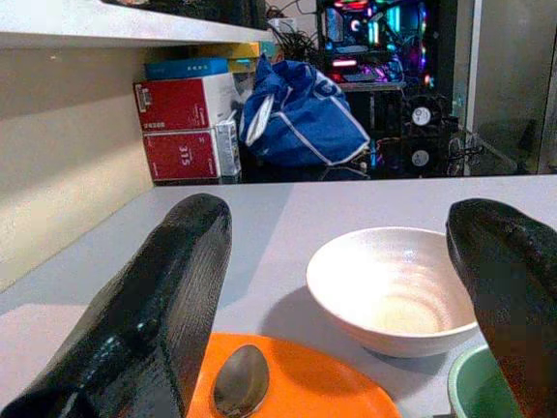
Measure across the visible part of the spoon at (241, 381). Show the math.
Physical span ≈ 4.0 cm
Endpoints: (216, 381), (268, 381)
Apparent span = 268 − 216 = 52 px
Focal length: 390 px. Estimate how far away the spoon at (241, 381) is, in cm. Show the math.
Distance from the camera = focal length × physical span / apparent span = 390 × 4.0 / 52 = 30.0 cm
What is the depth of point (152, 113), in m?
0.80
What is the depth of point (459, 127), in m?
1.07
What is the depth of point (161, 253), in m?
0.07
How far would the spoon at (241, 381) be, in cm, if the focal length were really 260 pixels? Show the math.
Distance from the camera = focal length × physical span / apparent span = 260 × 4.0 / 52 = 20.0 cm
